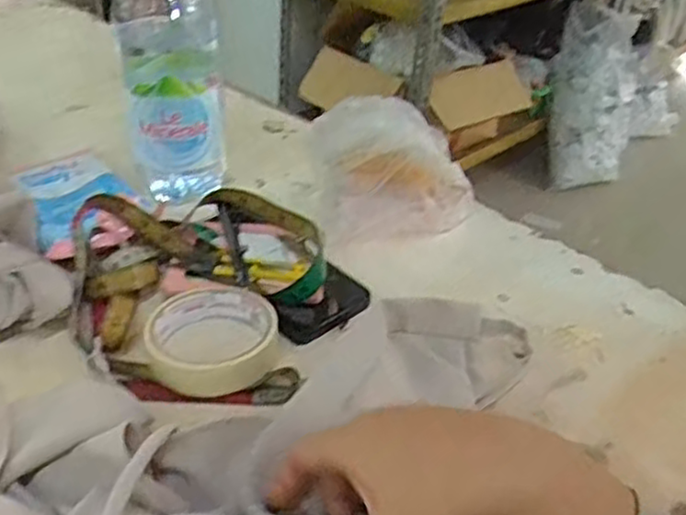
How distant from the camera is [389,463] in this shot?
1.061 ft

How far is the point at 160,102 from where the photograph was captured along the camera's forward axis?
59.3cm

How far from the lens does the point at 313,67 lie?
1957mm

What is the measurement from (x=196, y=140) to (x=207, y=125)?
0.016 metres

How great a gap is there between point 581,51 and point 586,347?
6.660 ft

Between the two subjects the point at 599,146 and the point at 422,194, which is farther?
the point at 599,146

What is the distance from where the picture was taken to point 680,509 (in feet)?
1.358

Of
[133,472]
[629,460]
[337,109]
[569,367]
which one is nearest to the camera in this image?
[133,472]

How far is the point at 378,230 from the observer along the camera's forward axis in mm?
599

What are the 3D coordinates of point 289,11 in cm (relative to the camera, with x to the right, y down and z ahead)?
(-14.3, -65.4, 191.2)

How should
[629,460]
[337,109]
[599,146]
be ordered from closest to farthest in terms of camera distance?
1. [629,460]
2. [337,109]
3. [599,146]

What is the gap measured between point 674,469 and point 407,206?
0.914 ft

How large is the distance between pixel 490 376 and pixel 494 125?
1.855 meters

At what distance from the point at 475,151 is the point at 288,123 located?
5.263 ft

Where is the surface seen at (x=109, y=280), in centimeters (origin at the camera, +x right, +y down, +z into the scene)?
(-16.9, 1.7, 52.1)

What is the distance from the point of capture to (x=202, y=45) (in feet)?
1.976

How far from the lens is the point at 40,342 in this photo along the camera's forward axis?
0.494 meters

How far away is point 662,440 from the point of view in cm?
45.2

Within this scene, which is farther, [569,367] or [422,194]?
[422,194]

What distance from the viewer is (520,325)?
1.754 ft

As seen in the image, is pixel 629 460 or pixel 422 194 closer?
pixel 629 460

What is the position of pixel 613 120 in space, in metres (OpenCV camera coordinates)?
(0.849, -0.431, 2.255)

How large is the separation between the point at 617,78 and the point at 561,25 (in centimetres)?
25.1
